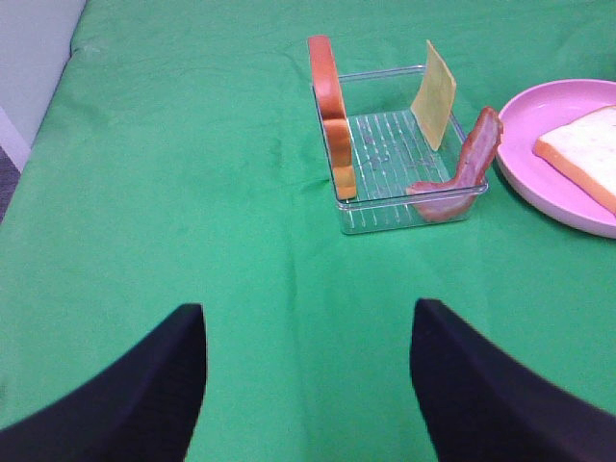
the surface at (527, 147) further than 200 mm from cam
Yep
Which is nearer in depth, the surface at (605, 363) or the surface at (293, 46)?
The surface at (605, 363), it seems.
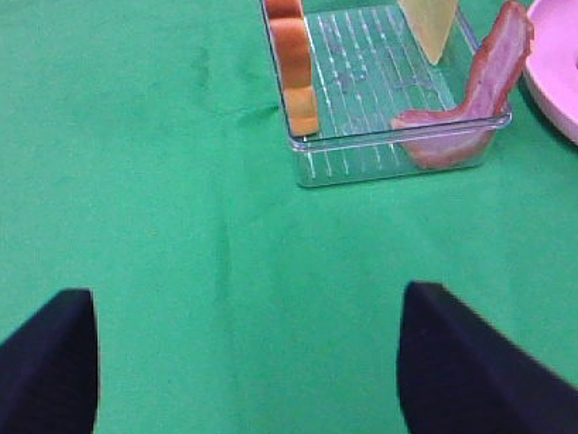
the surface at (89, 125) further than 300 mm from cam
Yep
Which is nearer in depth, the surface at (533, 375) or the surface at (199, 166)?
The surface at (533, 375), it seems.
